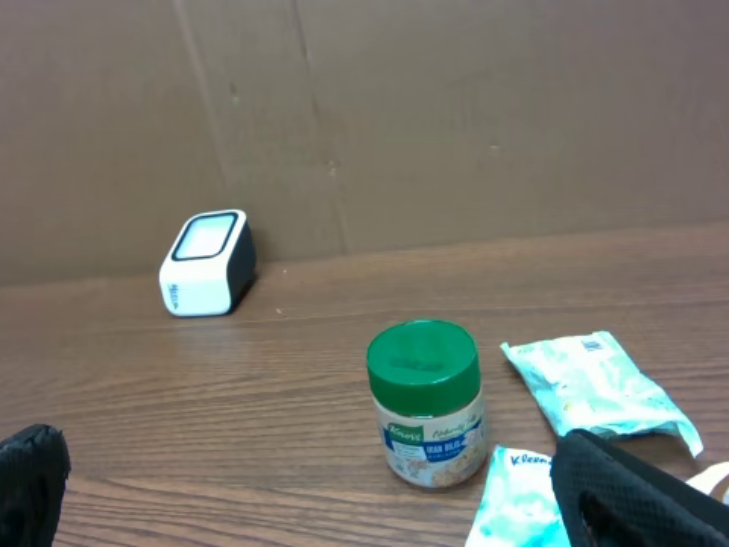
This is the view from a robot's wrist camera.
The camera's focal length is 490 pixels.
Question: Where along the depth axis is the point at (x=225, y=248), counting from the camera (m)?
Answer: 0.559 m

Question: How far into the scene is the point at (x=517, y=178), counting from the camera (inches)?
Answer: 22.8 in

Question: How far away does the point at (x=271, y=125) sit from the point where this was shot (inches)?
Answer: 23.5 in

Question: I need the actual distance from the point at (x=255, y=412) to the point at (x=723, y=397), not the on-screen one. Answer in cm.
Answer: 32.8 cm

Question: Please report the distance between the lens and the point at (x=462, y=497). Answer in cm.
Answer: 30.0 cm

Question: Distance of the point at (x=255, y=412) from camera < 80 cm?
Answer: yes

